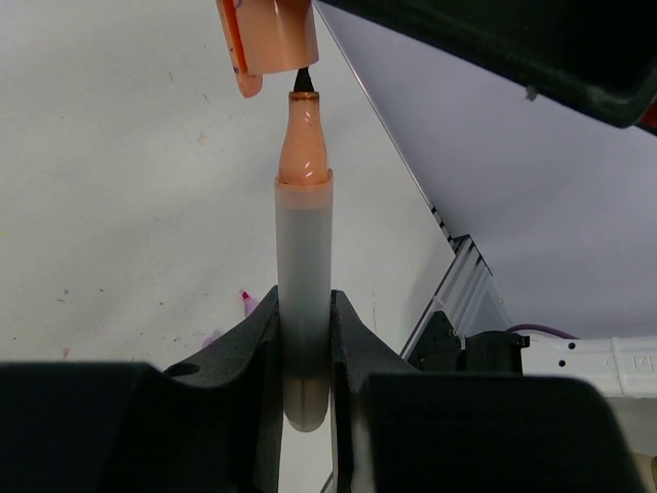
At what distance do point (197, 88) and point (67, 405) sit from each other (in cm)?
41.6

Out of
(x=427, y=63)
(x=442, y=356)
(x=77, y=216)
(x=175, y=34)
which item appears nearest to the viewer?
(x=77, y=216)

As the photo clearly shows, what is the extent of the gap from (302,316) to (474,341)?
39.1 cm

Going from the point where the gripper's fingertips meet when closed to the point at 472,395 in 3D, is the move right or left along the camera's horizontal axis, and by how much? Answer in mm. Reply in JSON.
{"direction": "right", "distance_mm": 18}

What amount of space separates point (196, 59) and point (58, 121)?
15.7 cm

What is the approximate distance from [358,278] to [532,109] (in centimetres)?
34.0

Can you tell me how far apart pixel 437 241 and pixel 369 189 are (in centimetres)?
16.7

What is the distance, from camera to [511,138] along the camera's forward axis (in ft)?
1.92

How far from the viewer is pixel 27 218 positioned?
0.901 ft

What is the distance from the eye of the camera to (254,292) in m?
0.39

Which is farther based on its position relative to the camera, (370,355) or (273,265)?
(273,265)

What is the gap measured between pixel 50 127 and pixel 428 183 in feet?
1.80

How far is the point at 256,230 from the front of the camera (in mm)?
404

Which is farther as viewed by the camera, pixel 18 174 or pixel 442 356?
pixel 442 356

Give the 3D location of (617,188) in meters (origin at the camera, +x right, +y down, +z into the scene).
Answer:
(0.401, -0.084, 0.548)

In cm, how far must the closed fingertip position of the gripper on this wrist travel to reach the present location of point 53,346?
21.9

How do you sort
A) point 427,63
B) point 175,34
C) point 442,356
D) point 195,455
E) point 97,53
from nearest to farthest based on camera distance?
point 195,455 → point 97,53 → point 175,34 → point 442,356 → point 427,63

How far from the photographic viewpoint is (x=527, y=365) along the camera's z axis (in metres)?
0.41

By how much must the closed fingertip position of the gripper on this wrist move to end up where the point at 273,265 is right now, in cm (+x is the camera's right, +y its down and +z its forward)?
(-4.8, -0.1, 26.0)

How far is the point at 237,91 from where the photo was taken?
0.43 metres

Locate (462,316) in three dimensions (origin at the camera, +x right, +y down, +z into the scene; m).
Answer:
(0.212, 0.106, 0.628)

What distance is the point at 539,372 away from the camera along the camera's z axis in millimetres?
395

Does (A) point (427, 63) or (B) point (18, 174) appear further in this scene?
(A) point (427, 63)

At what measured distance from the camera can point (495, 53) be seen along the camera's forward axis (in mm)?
62

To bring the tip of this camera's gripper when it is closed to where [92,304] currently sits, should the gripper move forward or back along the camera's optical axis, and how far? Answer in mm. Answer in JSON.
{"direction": "forward", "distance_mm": 140}

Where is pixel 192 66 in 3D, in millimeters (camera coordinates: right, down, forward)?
(-134, -183, 398)

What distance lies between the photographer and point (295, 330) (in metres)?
0.10
